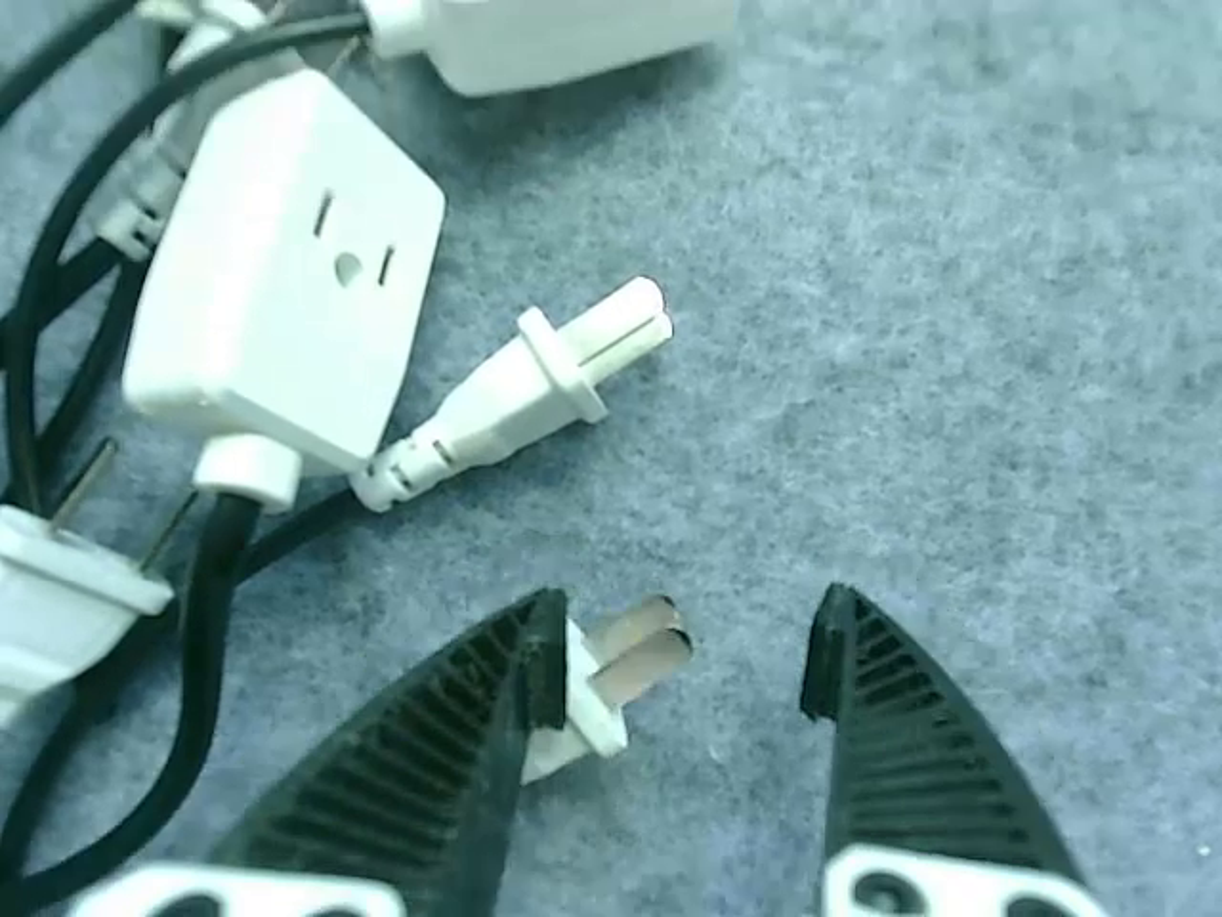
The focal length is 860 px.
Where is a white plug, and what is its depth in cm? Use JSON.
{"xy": [489, 46], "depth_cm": 11.9}
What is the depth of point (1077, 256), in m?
0.147
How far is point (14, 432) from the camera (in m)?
0.118
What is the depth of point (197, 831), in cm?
12.9
